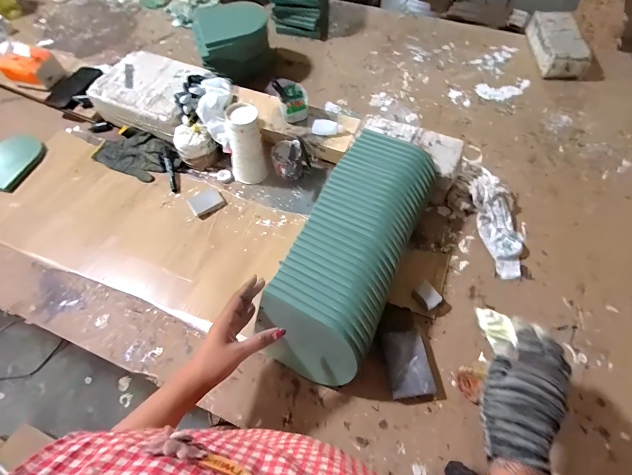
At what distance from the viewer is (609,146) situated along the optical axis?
2.618 ft

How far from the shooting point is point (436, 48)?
990 millimetres

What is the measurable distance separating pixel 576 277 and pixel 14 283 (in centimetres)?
111.5

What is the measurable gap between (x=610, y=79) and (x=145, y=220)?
4.228 ft

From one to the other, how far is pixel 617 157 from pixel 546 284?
423 mm

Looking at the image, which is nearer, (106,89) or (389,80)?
(106,89)

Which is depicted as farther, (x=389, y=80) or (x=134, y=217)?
(x=389, y=80)

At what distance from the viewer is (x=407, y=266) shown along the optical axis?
0.648m

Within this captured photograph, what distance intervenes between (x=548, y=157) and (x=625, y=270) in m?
0.299

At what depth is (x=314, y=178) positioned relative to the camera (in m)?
0.797

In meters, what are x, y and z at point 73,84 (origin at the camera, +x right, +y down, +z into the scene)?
(-0.692, -0.435, 0.940)

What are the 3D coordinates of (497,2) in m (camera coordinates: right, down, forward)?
(1.057, -1.367, 1.921)

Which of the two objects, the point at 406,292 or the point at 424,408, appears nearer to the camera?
the point at 424,408

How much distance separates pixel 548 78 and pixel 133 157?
1128 mm

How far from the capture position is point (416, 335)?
1.866 ft

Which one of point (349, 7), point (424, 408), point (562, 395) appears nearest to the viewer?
point (562, 395)

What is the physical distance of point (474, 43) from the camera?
1.005 m

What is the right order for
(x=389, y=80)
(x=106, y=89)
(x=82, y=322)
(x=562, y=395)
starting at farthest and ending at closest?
(x=389, y=80), (x=106, y=89), (x=82, y=322), (x=562, y=395)

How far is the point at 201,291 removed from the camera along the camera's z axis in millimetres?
635

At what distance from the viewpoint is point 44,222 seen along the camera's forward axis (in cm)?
75.6

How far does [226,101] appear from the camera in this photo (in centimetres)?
71.8

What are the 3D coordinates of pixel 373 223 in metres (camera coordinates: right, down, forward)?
(0.098, -0.023, 0.560)

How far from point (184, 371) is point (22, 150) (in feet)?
2.620
